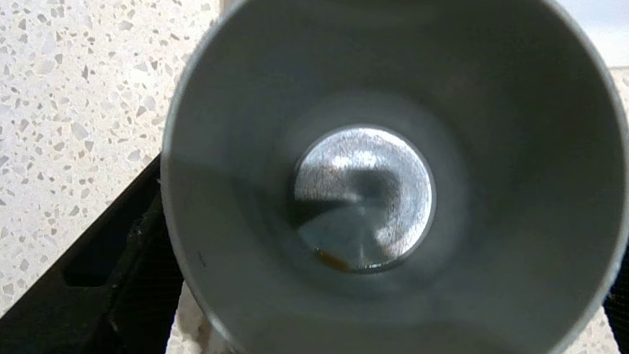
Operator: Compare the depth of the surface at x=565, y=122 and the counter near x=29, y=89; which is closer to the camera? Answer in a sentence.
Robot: The surface at x=565, y=122 is the nearer one.
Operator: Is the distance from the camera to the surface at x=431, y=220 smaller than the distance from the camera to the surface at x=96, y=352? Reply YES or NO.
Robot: NO
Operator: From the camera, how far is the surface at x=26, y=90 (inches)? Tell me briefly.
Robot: About 7.7 inches from the camera.
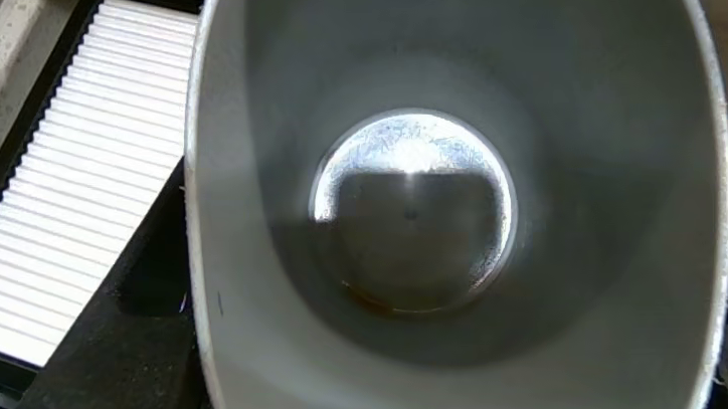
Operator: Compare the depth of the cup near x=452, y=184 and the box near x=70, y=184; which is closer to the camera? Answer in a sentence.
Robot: The cup is the nearer one.
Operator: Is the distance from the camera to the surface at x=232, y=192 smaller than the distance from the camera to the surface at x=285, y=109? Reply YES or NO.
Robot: YES
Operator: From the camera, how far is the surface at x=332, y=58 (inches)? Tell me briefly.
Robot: About 5.2 inches from the camera.
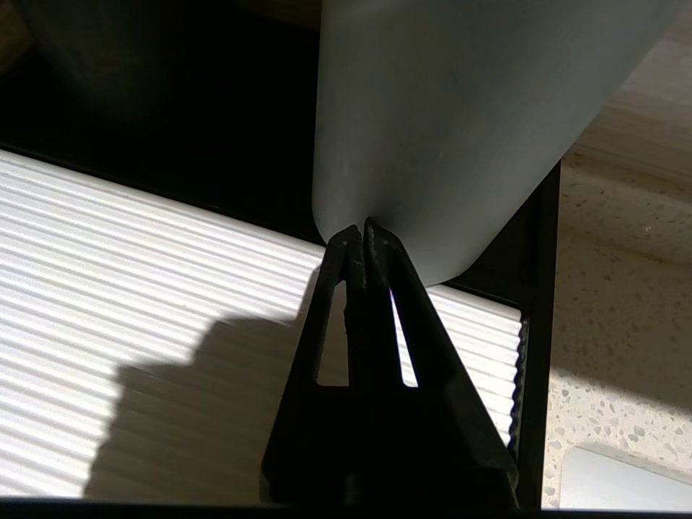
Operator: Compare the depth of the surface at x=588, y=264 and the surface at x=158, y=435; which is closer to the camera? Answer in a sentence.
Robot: The surface at x=158, y=435 is the nearer one.
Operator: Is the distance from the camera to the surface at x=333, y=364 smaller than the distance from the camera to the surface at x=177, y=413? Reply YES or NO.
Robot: NO
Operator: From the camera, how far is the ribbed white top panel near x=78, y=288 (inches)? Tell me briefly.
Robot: About 5.3 inches from the camera.
